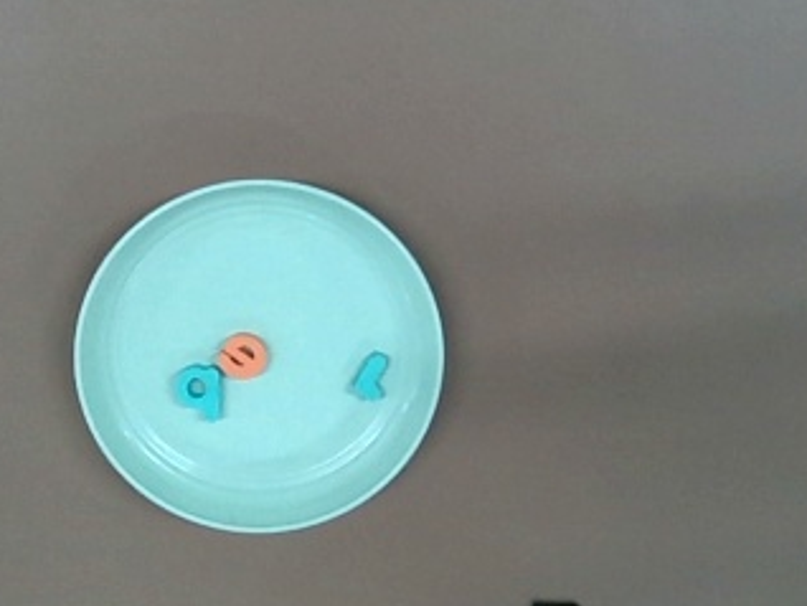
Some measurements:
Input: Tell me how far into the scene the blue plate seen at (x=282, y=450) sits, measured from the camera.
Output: Estimated at 56.3 cm.
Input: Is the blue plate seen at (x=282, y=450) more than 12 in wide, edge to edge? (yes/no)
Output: no
